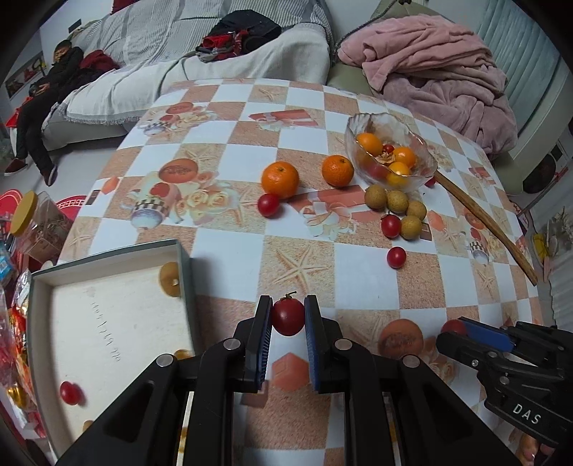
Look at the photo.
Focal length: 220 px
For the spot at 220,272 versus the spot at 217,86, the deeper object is the spot at 217,86.
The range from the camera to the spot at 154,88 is 604 millimeters.
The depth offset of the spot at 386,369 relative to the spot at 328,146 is -208 millimeters.
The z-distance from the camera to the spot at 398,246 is 196 millimeters.
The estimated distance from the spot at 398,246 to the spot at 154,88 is 1000 millimeters.
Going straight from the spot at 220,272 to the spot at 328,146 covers 214 millimeters.
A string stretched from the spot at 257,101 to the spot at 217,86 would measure 104 millimeters.
